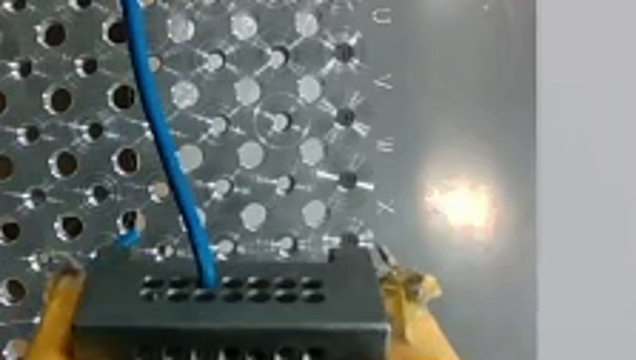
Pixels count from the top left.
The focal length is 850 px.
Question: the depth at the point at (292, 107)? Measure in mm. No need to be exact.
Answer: 273 millimeters

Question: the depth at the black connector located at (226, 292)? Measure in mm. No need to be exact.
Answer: 120 millimeters

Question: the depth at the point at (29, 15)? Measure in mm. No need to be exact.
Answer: 260 millimeters

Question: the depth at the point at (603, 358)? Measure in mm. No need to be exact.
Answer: 300 millimeters

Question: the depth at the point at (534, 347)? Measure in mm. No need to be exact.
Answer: 289 millimeters

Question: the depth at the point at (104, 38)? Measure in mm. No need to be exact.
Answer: 264 millimeters

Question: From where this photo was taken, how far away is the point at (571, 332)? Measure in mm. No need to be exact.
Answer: 298 millimeters

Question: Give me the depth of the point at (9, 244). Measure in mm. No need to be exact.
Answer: 263 millimeters

